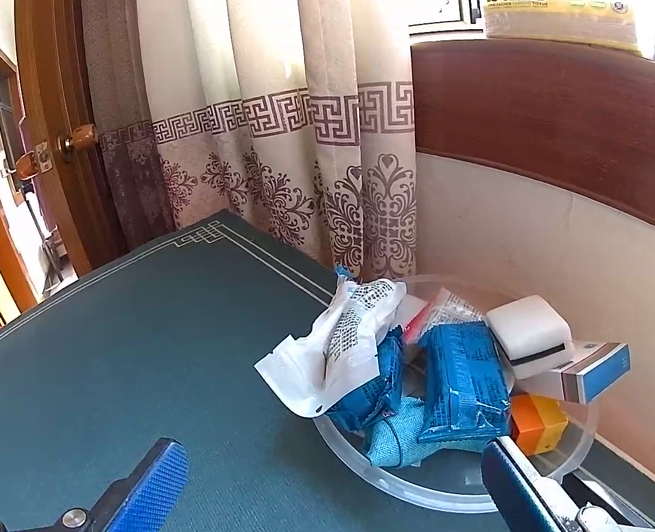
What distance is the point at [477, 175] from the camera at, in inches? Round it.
12 inches
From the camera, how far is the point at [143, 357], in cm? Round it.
31 centimetres
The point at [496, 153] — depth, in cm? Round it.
27 centimetres
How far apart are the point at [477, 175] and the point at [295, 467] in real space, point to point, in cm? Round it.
28 centimetres
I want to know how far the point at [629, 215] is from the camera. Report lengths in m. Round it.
0.19 metres
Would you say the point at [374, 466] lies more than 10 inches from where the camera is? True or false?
False
